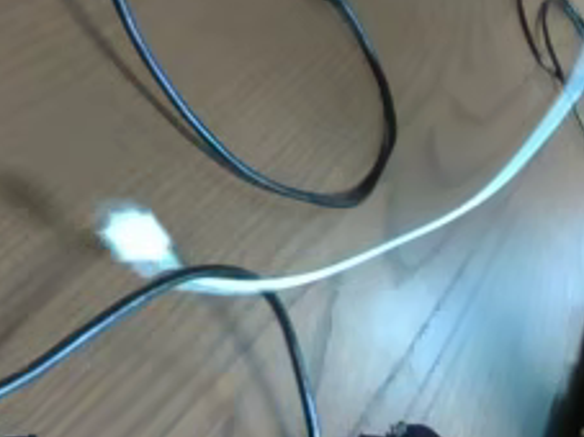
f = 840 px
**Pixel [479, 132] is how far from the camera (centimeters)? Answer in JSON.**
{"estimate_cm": 60.6}

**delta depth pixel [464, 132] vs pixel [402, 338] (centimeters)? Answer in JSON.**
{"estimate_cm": 14.1}

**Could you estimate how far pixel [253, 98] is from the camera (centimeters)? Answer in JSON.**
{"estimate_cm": 40.6}

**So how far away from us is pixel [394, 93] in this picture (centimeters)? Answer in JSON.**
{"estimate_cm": 52.6}

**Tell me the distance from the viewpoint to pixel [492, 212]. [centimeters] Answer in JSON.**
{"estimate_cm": 58.1}

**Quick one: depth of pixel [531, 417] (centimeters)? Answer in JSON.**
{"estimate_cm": 52.7}

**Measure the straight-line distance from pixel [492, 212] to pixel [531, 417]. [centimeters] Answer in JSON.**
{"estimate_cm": 13.6}

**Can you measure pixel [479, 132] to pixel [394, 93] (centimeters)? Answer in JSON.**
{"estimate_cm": 10.6}

